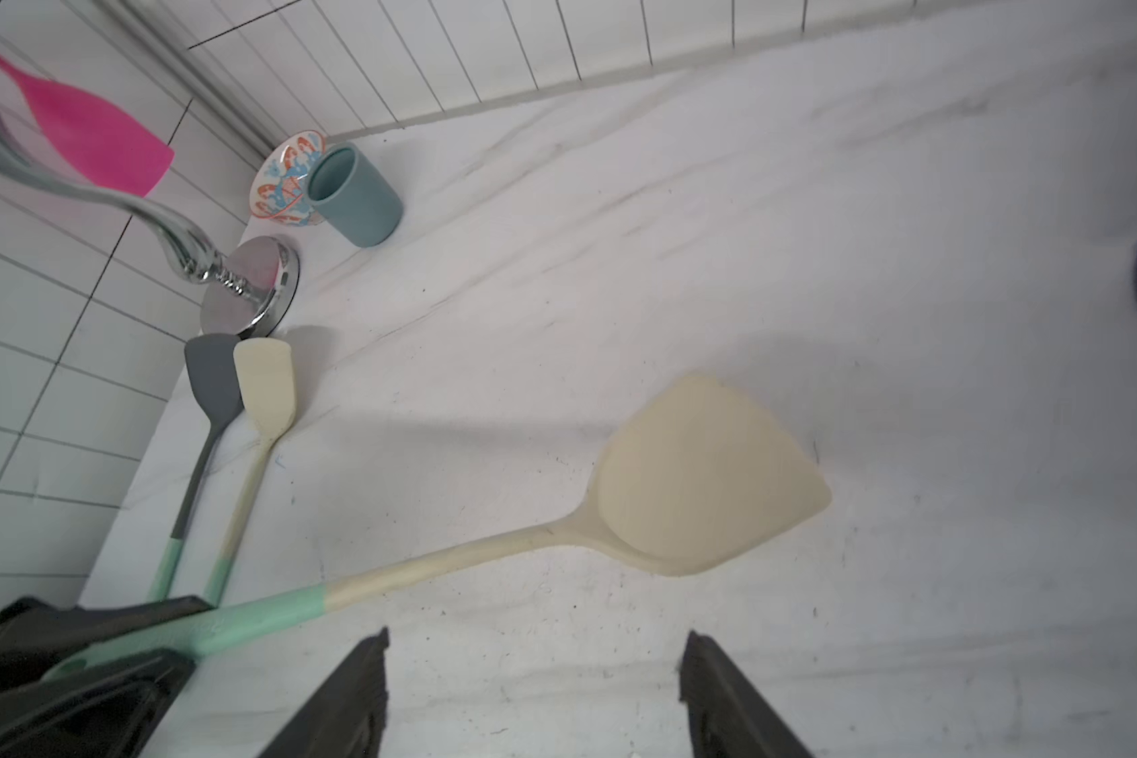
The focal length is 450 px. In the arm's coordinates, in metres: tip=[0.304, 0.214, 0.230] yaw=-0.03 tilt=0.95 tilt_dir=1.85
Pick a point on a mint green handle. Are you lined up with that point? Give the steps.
Mint green handle: at (220, 629)
Going straight down, the gripper lands at: (678, 638)
Offset right in the image ≈ -0.157 m
Offset up in the image ≈ 0.003 m
Image right, in the arm's axes = (cos(yaw), sin(yaw)) = (cos(-0.03), sin(-0.03)) = (1.000, -0.030)
Image up, in the arm's axes = (-sin(yaw), cos(yaw)) = (0.030, 1.000)
Move = offset right · image right + offset up · image up = -0.157 · (1.000, -0.030) + 0.003 · (0.030, 1.000) = (-0.157, 0.008) m
Target = tip + move = (0.304, 0.214) + (-0.157, 0.008) = (0.147, 0.222) m
Length of the move = √((-0.157)² + 0.008²) = 0.157 m
Lined up (within 0.02 m)? 0.157 ≥ 0.02, so no
